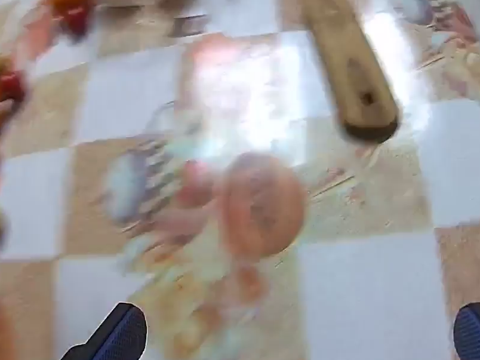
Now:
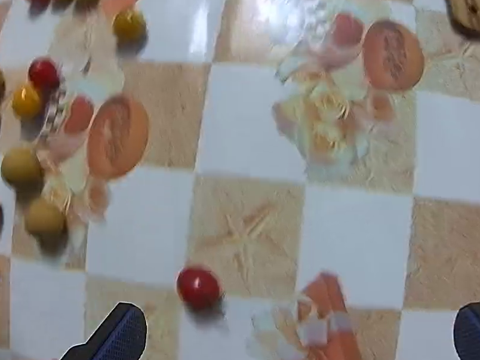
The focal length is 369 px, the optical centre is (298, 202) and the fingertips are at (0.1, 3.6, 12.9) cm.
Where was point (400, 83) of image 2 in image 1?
[274, 242]
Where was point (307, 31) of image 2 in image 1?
[152, 197]
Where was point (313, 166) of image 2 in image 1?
out of view
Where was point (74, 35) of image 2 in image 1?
out of view
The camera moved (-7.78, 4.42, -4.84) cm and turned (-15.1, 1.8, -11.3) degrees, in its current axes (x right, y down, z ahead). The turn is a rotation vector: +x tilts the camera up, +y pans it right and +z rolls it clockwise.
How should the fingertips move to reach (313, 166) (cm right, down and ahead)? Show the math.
Same point in image 1: out of view, so can't triangulate
Depth by eye ≈ 20.5 cm
Right of the camera = (x - centre x) × depth / focal length = (313 - 298) × 20.5 / 369 = 0.8 cm
Down from the camera = (y - centre y) × depth / focal length = (166 - 202) × 20.5 / 369 = -2.0 cm
From the fingertips = (right, down, depth) - fingertips = (0.8, -2.0, 20.5) - (0.1, 3.6, 12.9) = (0.7, -5.6, 7.6) cm
Would the fingertips close on that exact spot? no
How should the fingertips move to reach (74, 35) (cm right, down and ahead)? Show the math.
Same point in image 1: out of view, so can't triangulate
Depth by eye ≈ 20.1 cm
Right of the camera ≈ -15.6 cm
Down from the camera ≈ -11.6 cm
From the fingertips = (right, down, depth) - fingertips = (-15.6, -11.6, 20.1) - (0.1, 3.6, 12.9) = (-15.7, -15.2, 7.2) cm
Would the fingertips close on that exact spot? no
